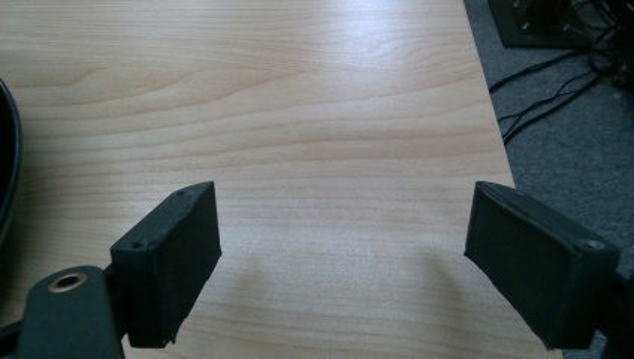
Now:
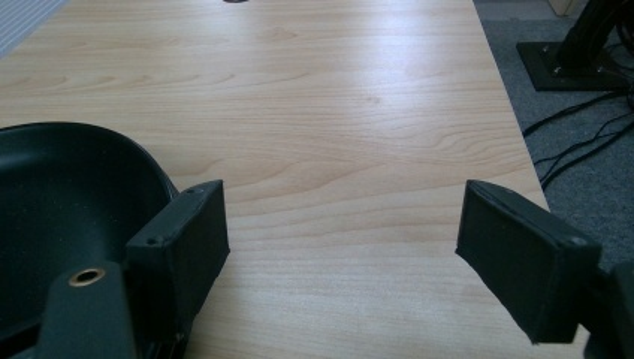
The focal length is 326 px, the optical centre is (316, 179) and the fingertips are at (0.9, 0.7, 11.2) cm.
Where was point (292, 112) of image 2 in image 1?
[201, 15]
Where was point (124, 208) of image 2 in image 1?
out of view
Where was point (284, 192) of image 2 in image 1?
[177, 104]
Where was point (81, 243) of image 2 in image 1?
out of view
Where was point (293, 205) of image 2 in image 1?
[186, 120]
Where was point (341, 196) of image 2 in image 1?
[248, 109]
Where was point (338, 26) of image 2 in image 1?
out of view
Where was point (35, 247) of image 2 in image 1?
out of view
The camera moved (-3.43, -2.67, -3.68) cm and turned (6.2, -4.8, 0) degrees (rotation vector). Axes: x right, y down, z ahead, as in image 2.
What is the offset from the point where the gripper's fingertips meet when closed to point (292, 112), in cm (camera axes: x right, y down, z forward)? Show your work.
Match in image 1: (201, 15)
Lens distortion: small
Corrected for the turn = (201, 15) rotated by (-6.2, 4.8, 0) degrees = (235, 60)
Disparity in x = 235 − 292 = -57 px
Pixels from centre = 235 − 316 = -81 px
Depth = (focal length × move right − pixels from centre × move ahead) ÷ disparity = (326 × (-3.43) − (-81) × (-3.68)) ÷ (-57) = (-1118.18 − 298.08) ÷ (-57) = -1416.26 ÷ (-57) = 24.8 cm
Right of the camera = (x − centre x) × depth ÷ focal length = (292 − 316) × 24.8 ÷ 326 = -1.8 cm
Down from the camera = (y − centre y) × depth ÷ focal length = (112 − 179) × 24.8 ÷ 326 = -5.1 cm
Offset = (right, down, depth) − fingertips = (-1.8, -5.1, 24.8) − (0.9, 0.7, 11.2) = (-2.7, -5.8, 13.6) cm
Between the fingers? no
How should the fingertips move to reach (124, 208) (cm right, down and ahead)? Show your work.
Match in image 1: out of view, so can't triangulate
Depth ≈ 18.5 cm
Right of the camera = (x − centre x) × depth ÷ focal length = (124 − 316) × 18.5 ÷ 326 = -10.9 cm
Down from the camera = (y − centre y) × depth ÷ focal length = (208 − 179) × 18.5 ÷ 326 = 1.6 cm
Offset = (right, down, depth) − fingertips = (-10.9, 1.6, 18.5) − (0.9, 0.7, 11.2) = (-11.8, 0.9, 7.3) cm
Between the fingers? no
